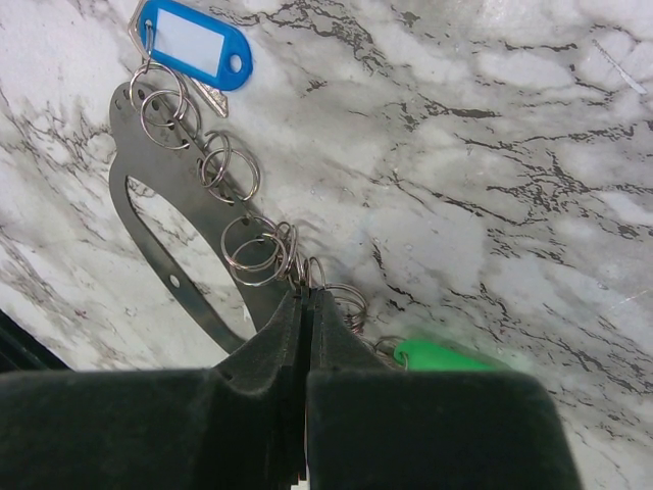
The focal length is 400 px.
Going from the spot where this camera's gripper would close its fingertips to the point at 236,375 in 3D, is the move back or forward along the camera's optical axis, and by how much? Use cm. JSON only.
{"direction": "back", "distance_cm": 7.6}

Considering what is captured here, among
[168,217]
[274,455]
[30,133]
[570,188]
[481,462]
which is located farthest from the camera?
[30,133]

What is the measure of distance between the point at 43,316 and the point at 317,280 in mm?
256

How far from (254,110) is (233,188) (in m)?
0.03

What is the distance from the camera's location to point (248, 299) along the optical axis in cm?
18.9

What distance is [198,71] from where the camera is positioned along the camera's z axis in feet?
0.49

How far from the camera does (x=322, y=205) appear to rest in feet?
0.50

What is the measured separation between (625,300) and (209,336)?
184 mm

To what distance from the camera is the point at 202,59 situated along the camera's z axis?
0.478ft

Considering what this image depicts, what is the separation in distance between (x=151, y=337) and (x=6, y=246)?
0.459 feet

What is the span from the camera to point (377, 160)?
0.14m

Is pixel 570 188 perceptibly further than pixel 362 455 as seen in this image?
Yes

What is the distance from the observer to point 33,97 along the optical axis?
203mm

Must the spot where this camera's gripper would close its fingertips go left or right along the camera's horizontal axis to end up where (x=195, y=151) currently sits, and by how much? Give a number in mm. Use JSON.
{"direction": "left", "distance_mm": 50}

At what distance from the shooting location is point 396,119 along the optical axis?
0.13 m

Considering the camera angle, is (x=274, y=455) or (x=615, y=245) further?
(x=615, y=245)

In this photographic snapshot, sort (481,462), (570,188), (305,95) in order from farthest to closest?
(305,95)
(570,188)
(481,462)

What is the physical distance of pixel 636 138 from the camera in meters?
0.10

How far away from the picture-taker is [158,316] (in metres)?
0.23

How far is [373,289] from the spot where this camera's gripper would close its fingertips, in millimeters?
24

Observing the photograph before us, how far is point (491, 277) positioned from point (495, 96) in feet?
0.19

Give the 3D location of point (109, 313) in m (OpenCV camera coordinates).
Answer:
(-0.141, 0.042, 0.254)

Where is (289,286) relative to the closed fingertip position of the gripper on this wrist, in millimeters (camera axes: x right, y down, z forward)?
(-12, -3, 24)

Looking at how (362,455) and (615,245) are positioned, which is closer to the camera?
(362,455)

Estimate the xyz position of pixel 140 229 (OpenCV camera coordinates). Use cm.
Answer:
(-9.8, -1.0, 20.6)

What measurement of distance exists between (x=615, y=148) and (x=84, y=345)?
33.0cm

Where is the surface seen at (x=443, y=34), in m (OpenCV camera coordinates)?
(0.032, -0.060, 0.111)
